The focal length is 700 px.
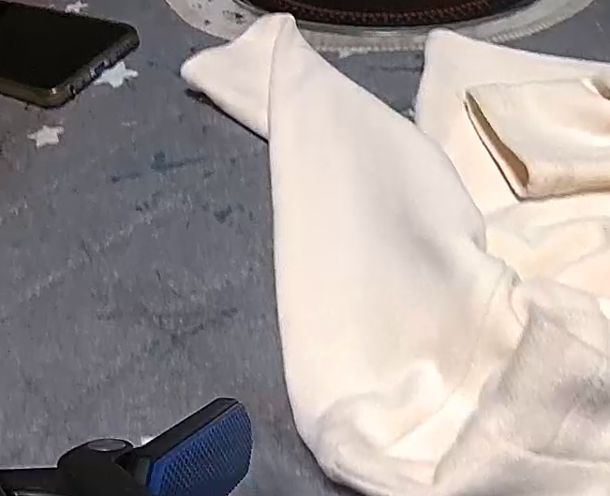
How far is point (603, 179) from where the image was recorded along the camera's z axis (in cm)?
26.2

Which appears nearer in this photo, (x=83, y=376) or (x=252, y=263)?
(x=83, y=376)

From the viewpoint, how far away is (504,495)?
0.172 meters

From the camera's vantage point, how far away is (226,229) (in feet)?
0.925

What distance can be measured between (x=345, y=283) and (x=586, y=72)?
181 mm

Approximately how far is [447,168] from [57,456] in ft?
0.563

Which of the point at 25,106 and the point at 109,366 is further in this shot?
the point at 25,106

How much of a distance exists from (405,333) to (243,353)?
56mm

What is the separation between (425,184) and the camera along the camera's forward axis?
0.245 meters

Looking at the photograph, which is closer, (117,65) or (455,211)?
(455,211)

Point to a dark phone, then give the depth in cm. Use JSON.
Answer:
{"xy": [31, 51], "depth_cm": 39.1}

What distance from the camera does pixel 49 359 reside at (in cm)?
24.5

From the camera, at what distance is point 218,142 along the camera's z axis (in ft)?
1.054

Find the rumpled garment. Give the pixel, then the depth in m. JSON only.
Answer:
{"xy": [556, 255], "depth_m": 0.244}

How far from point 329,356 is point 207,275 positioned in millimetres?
65

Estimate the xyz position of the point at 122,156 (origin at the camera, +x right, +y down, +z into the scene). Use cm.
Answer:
(-8.8, -4.3, 32.3)

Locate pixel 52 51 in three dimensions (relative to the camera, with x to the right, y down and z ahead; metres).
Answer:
(-0.155, -0.114, 0.387)

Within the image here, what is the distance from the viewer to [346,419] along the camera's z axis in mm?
203

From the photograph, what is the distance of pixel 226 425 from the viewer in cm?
13.4
